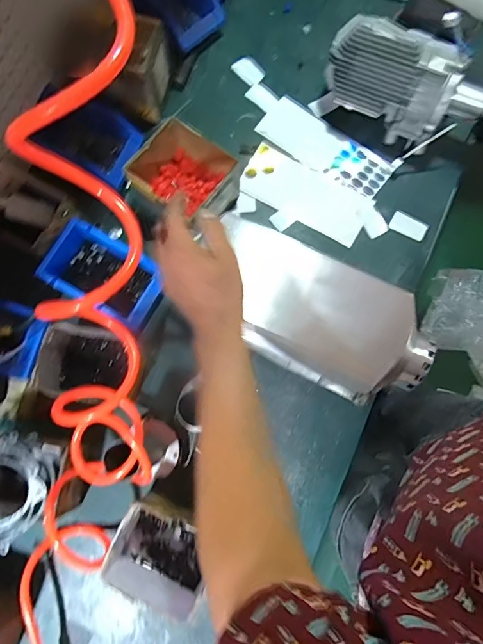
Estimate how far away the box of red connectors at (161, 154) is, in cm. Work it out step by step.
Opposite edges: (124, 173), (239, 173)
Actual size: about 20.0 cm
Size in pixels = 239 - 124 = 115 px
Focal length: about 400 px
Distance = focal length * actual size / size in pixels = 400 * 20.0 / 115 = 69.6 cm
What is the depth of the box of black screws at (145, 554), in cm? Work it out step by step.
Opposite edges: (110, 546), (203, 590)
Actual size: about 15.4 cm
Size in pixels = sqrt((203 - 110)^2 + (590 - 546)^2) = 103 px
Distance = focal length * actual size / size in pixels = 400 * 15.4 / 103 = 59.8 cm
